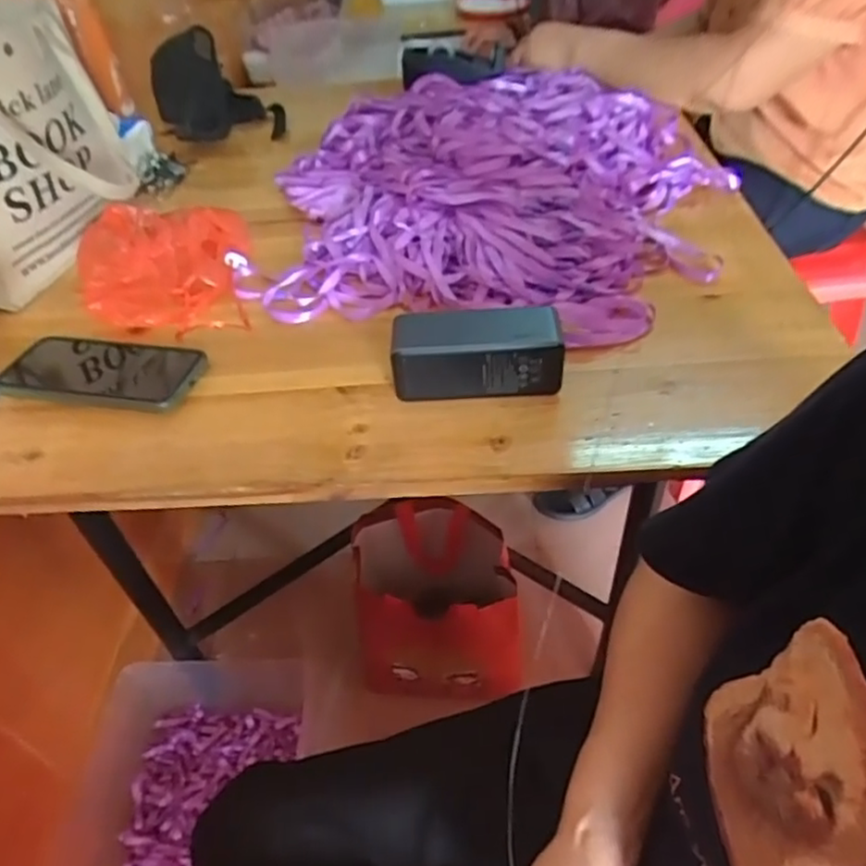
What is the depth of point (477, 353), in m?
0.49
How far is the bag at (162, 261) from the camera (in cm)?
65.9
